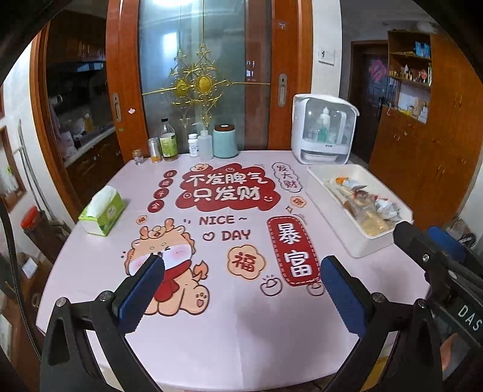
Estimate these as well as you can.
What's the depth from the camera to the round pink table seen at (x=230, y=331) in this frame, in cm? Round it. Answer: 26 cm
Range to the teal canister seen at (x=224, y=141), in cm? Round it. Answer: 74 cm
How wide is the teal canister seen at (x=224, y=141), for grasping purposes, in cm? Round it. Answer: 10 cm
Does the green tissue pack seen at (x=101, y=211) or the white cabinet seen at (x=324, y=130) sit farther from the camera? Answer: the white cabinet
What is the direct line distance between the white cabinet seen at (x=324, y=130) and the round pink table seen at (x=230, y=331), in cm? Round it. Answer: 75 cm
